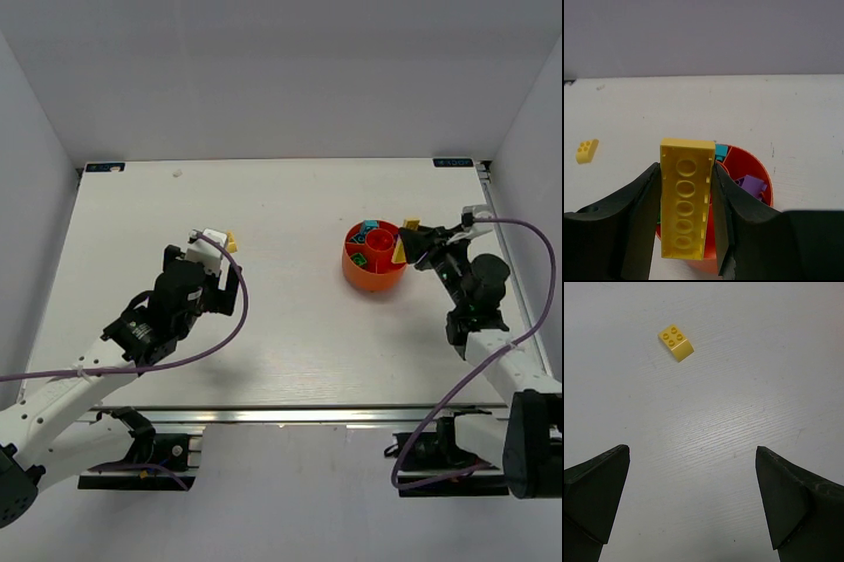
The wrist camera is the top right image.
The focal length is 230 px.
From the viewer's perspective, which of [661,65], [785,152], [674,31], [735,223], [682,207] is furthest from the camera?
[661,65]

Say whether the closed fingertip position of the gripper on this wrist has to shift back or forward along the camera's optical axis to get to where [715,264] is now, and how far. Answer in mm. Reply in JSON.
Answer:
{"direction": "forward", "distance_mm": 84}

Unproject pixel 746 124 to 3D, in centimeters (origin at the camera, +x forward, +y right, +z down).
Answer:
(45.9, 8.5, -3.2)

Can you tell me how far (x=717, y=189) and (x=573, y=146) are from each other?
1.806ft

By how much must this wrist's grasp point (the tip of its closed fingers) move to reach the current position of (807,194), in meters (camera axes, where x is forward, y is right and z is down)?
(0.187, 0.163, 0.060)

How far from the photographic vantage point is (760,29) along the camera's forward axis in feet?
1.605

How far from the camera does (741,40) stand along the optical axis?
0.519 metres

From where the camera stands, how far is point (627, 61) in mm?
677

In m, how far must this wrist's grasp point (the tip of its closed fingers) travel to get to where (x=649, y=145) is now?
0.354

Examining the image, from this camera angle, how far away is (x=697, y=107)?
0.531m

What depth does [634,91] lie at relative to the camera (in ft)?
2.130

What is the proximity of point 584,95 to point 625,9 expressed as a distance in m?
0.306

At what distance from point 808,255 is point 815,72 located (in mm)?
567

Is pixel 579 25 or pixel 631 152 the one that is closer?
pixel 631 152

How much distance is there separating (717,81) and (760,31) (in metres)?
0.153

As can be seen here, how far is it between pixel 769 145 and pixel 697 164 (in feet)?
0.994

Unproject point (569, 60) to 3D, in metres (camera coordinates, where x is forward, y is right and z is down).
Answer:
(0.759, -0.457, -0.269)

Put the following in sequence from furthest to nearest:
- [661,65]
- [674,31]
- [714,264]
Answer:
[661,65]
[674,31]
[714,264]

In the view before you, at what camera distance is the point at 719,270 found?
0.094 m

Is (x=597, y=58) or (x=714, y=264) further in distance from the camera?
(x=597, y=58)

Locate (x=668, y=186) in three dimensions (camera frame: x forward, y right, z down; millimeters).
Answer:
(140, -22, 29)

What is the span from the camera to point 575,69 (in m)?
0.780

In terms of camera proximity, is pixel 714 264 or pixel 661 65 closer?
pixel 714 264

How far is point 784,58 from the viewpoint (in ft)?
1.704

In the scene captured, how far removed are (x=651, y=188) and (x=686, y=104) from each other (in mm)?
459

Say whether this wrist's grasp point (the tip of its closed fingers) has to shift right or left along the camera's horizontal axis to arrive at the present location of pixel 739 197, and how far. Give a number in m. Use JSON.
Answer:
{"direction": "right", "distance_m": 0.025}

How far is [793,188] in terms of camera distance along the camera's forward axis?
347 millimetres
